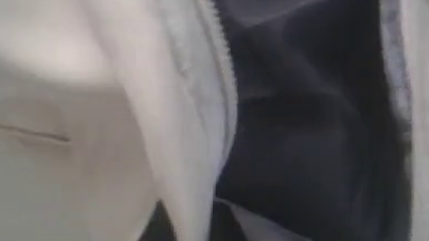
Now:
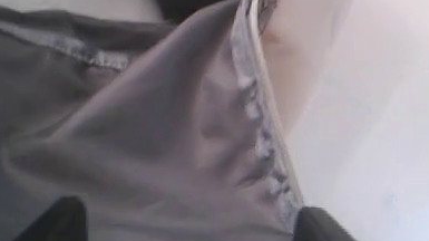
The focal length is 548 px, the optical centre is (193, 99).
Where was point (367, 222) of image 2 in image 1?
out of view
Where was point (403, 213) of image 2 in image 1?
out of view
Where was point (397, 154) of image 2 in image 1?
out of view
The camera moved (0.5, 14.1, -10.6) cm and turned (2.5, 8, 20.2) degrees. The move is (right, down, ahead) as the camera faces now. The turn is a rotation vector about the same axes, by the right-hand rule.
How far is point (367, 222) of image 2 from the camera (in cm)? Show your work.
In image 1: out of view, so can't triangulate
Estimated depth ≈ 47.6 cm
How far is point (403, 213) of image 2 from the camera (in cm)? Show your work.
In image 1: out of view, so can't triangulate
Estimated depth ≈ 48.8 cm
